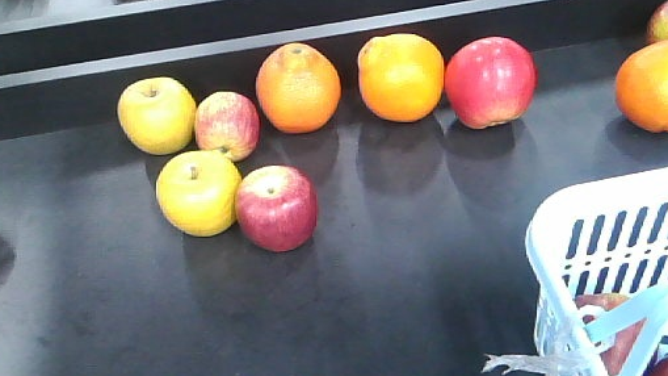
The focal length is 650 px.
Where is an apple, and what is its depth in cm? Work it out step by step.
Pixel: (492, 72)
Edges: (448, 95), (535, 66)
Apparent size = sqrt((535 - 448)^2 + (95 - 66)^2) = 92 px
Real size: about 9.2 cm
Depth = focal length * real size / apparent size = 650 * 9.2 / 92 = 65.0 cm
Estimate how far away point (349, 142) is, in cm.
72.4
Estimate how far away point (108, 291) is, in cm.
61.5
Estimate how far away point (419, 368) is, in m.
0.547
